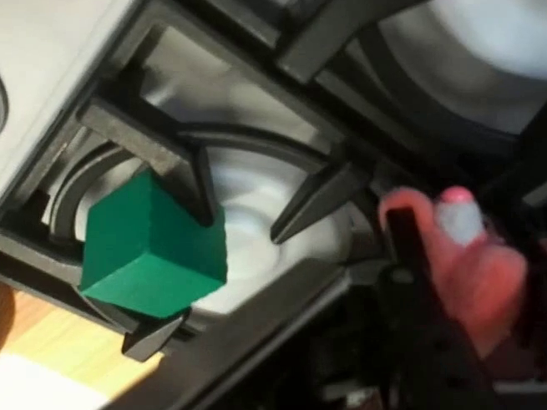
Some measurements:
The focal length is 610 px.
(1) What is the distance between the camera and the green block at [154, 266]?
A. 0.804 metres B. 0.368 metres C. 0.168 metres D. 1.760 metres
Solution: C
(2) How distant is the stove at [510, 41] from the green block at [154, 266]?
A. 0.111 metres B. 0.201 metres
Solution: A
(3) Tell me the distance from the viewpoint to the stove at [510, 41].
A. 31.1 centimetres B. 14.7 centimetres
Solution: B
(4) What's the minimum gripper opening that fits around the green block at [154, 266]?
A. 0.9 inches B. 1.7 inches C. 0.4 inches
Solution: B
